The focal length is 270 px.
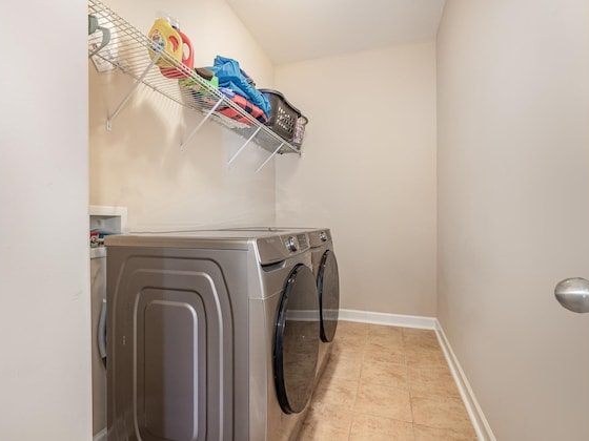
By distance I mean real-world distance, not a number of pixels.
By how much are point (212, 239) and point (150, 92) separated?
3.31 ft

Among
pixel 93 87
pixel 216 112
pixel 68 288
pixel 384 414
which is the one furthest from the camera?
pixel 216 112

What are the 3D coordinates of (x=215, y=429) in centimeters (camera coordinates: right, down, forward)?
(-26, 69, 89)

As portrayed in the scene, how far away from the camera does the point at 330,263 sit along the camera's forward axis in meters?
1.89

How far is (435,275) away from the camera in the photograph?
2.53 meters

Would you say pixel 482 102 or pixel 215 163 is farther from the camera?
pixel 215 163

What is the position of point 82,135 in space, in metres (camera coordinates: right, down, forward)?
(-0.46, -0.18, 0.58)

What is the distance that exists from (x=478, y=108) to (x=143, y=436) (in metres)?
2.06

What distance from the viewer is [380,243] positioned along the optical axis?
8.88ft

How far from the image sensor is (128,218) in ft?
4.21

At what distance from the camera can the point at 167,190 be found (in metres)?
1.54

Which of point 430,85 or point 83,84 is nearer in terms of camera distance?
point 83,84

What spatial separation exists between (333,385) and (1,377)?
5.36 ft

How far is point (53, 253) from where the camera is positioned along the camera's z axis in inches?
21.0

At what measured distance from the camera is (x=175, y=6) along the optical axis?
5.11 feet

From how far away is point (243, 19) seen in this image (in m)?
2.31

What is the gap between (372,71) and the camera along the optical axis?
8.86 ft

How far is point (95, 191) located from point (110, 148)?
21cm

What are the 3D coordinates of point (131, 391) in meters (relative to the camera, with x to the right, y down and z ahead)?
(-0.62, 0.65, 1.03)

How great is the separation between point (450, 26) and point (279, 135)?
1.46m

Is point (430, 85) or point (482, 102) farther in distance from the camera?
point (430, 85)

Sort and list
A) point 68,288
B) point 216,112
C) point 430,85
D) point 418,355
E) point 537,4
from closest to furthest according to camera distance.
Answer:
point 68,288 → point 537,4 → point 216,112 → point 418,355 → point 430,85

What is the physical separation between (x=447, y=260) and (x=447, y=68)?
4.78 feet
